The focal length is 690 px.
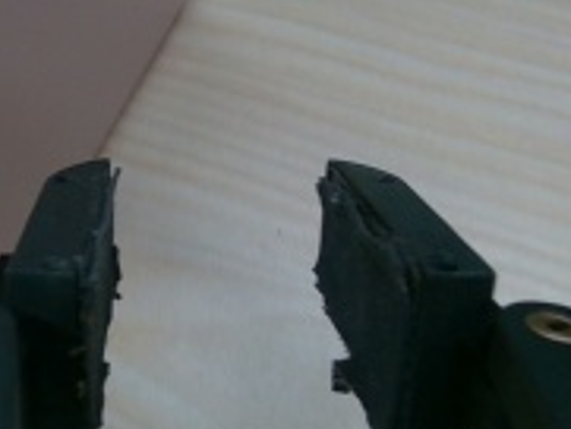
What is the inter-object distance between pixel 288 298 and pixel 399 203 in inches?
3.62

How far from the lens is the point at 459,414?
0.08 meters

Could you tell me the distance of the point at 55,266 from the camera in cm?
7.0

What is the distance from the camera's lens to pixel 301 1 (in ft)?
0.79

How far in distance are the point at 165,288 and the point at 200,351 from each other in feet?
0.06

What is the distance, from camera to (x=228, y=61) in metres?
0.22

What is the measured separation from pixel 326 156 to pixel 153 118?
53 mm

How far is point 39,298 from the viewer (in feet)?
0.23

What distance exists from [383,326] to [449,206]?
122mm

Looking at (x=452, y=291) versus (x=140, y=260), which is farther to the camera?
(x=140, y=260)

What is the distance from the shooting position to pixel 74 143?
17.2 centimetres

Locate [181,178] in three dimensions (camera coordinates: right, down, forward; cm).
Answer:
(-3.0, -1.0, 19.6)

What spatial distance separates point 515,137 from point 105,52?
0.404ft

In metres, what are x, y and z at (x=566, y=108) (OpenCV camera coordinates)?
(0.084, -0.033, 0.225)

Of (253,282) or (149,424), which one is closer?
(149,424)

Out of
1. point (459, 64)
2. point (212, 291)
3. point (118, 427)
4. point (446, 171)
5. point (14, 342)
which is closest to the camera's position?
point (14, 342)

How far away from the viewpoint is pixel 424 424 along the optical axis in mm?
82

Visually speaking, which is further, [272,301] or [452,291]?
[272,301]

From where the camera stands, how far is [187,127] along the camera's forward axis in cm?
20.6

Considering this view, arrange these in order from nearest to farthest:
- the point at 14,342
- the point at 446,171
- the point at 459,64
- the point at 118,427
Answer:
1. the point at 14,342
2. the point at 118,427
3. the point at 446,171
4. the point at 459,64

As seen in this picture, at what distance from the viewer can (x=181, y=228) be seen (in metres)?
0.19

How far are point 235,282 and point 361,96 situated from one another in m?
0.08

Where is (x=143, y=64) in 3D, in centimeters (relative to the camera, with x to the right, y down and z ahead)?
(-4.4, -4.7, 20.8)
